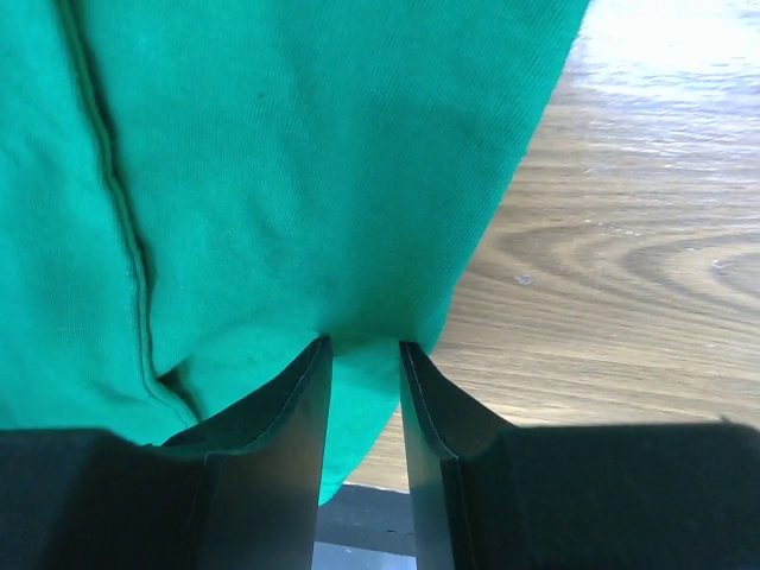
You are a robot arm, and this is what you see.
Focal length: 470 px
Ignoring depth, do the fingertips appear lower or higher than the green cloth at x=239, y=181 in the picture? Lower
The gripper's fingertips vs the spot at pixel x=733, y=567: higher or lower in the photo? Higher
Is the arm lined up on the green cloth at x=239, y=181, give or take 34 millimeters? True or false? False
